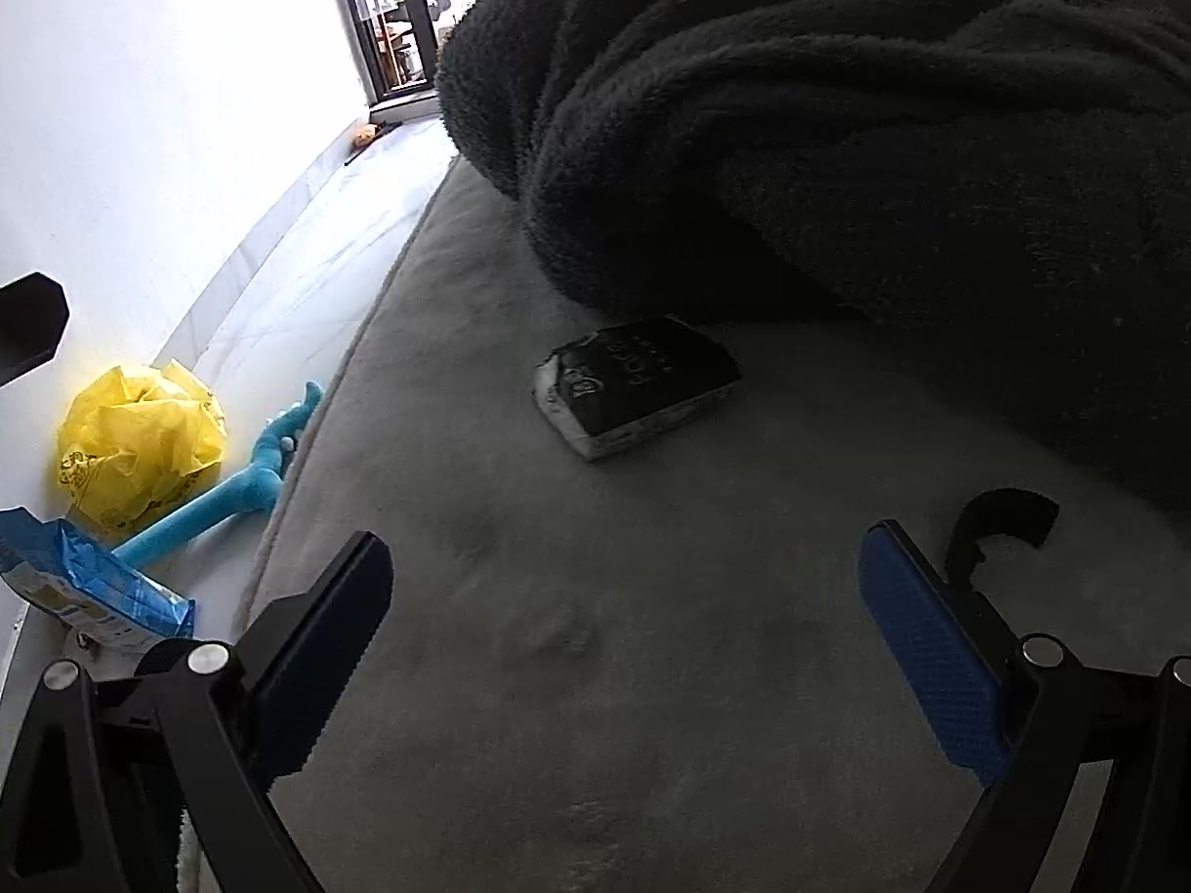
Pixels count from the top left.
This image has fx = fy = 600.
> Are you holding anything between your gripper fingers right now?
No, the gripper is empty.
> From the yellow plastic bag at pixel (137, 444), how far is the small black curved scrap at pixel (1002, 515)?
Around 108.7cm
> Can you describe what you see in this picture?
My open gripper is over a grey, soft-looking surface with a black-and-white packet, a black curved piece and a bunched dark fuzzy blanket, while a yellow plastic bag, a blue packet and a teal plush-looking object lie beside a white wall on the left.
> how long is the crumpled black-and-white packet at pixel (636, 385)
Around 7.6cm
